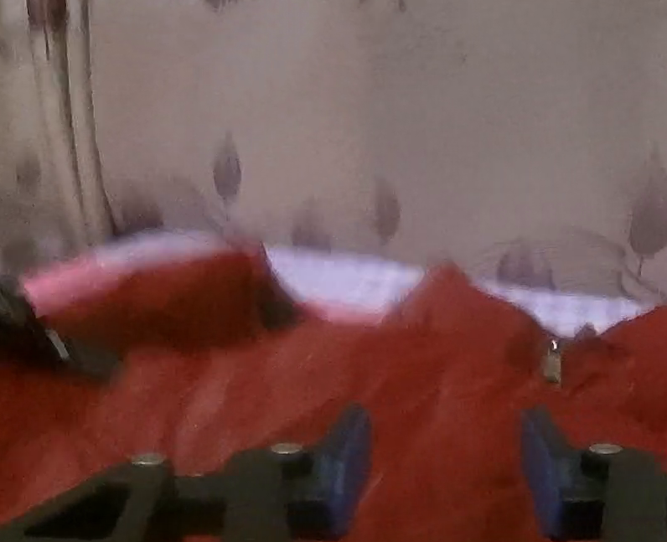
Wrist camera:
Query: Tell me how far into the scene the cream curtain @ (538, 90) sits, measured from the camera.
Result: Approximately 474 millimeters.
Query: How far away does the spot at (546, 38) sit from the point where this was shot?
Result: Approximately 452 millimeters.
Query: Give me the depth of the spot at (318, 120).
Result: Approximately 648 millimeters.
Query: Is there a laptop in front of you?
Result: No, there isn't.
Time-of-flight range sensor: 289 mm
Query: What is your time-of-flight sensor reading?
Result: 289 mm
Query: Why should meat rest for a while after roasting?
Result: So it keeps more of its juices.
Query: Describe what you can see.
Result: A rumpled red garment with a zipper pull lies in front of dark gripper fingers, with a checked pale cloth and a beige leaf-patterned curtain behind it.
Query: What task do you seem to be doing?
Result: Handling a red garment, maybe folding it.
Query: Depth order question: does the spot at (339, 52) come after the spot at (172, 230) going away from the camera? True or false?
Result: False.
